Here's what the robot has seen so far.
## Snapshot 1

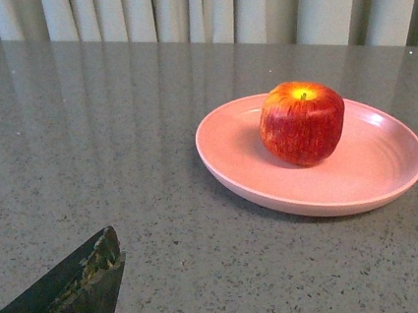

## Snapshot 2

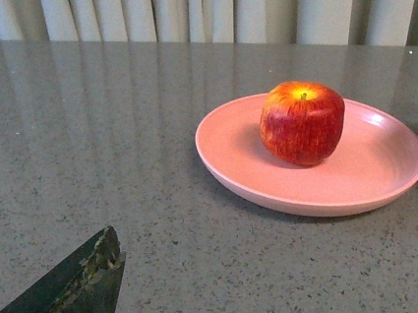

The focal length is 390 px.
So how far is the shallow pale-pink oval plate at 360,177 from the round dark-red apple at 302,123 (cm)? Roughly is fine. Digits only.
7
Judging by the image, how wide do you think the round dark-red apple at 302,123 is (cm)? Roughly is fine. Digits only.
7
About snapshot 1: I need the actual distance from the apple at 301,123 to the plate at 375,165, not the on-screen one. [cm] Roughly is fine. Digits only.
9
